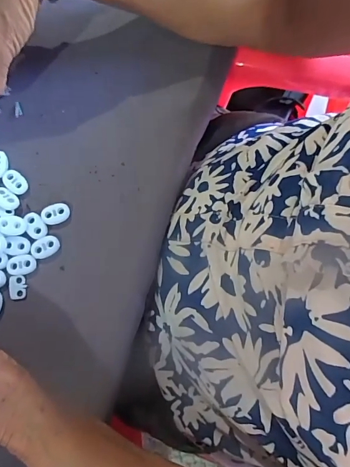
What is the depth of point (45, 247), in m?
0.27
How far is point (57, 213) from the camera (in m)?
0.28
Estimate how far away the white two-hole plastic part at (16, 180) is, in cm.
28.5
